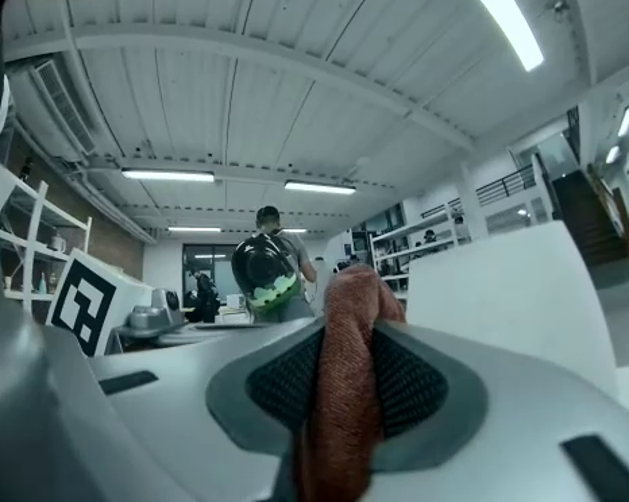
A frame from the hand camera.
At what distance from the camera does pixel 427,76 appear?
about 1.37 m
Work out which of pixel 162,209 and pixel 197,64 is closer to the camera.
pixel 197,64
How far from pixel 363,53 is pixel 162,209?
about 4.75 m
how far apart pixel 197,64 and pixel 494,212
about 8.22 m
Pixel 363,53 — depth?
about 1.22 m
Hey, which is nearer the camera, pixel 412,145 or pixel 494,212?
pixel 412,145
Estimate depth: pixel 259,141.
about 2.40 m
